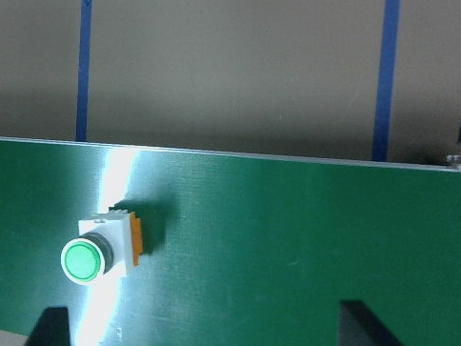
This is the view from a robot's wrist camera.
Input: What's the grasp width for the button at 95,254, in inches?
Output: Around 1.1 in
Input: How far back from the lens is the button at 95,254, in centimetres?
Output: Around 27.0 cm
